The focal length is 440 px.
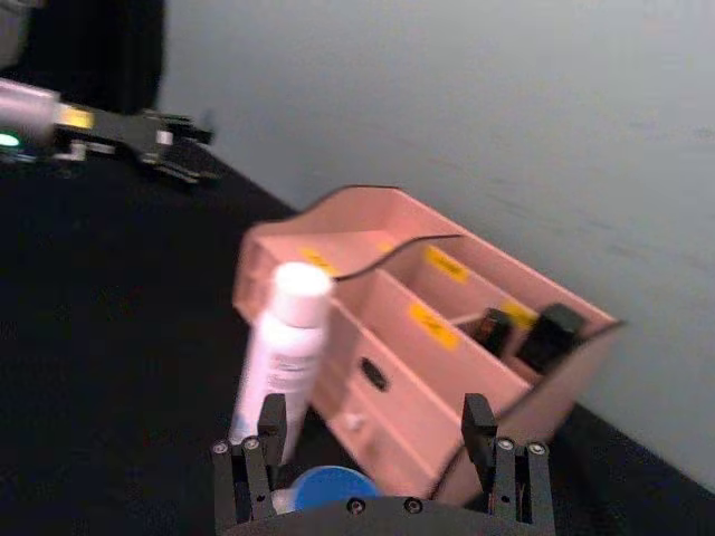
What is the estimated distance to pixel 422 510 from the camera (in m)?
0.101

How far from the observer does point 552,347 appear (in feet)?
0.970

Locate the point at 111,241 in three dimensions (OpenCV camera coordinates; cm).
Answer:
(-27.9, -3.0, 50.0)

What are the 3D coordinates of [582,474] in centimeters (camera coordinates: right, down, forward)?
(19.9, 18.1, 38.2)

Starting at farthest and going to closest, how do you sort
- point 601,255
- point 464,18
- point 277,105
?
point 277,105 > point 464,18 > point 601,255

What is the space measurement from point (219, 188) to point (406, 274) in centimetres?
44.5

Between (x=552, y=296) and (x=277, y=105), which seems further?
(x=277, y=105)

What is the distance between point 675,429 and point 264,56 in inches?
30.11

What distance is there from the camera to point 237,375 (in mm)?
375

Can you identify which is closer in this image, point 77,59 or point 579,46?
point 579,46

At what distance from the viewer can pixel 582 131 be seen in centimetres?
43.7

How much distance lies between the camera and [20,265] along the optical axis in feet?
1.376

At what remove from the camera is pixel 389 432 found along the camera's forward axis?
31.3cm

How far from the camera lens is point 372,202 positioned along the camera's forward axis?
50.1 cm

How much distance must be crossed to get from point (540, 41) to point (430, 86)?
135 millimetres

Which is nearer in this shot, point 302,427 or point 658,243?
point 302,427

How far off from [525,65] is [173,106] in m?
0.787

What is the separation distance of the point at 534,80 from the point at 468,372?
0.324m

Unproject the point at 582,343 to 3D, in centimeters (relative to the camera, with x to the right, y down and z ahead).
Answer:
(15.4, 5.1, 29.6)

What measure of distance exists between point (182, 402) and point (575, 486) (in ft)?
1.080

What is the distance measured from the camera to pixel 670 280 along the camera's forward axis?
408 millimetres

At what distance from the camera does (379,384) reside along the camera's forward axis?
0.313 meters

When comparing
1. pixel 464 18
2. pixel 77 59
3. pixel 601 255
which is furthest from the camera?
pixel 77 59
